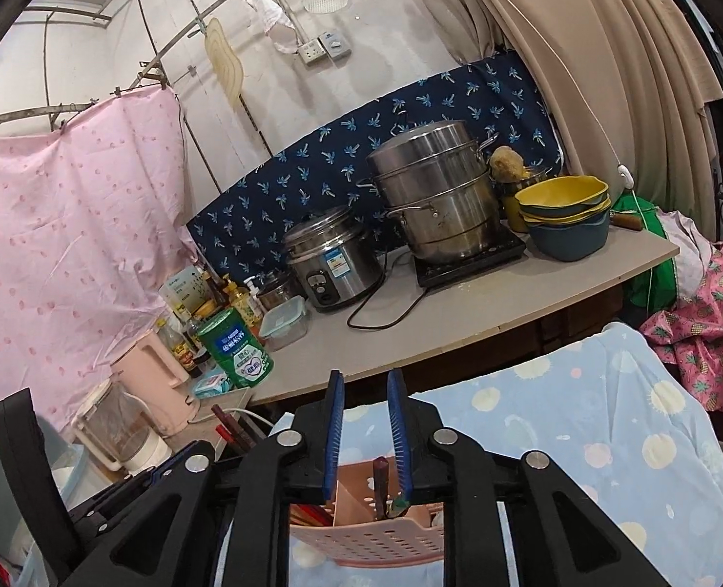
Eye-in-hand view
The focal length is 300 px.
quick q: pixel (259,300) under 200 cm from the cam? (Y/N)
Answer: Y
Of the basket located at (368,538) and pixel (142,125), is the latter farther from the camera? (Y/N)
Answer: Y
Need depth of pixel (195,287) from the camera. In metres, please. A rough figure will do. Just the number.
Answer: 1.10
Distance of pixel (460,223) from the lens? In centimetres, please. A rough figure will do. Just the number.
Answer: 65
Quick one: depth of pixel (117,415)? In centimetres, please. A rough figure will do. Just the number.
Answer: 56
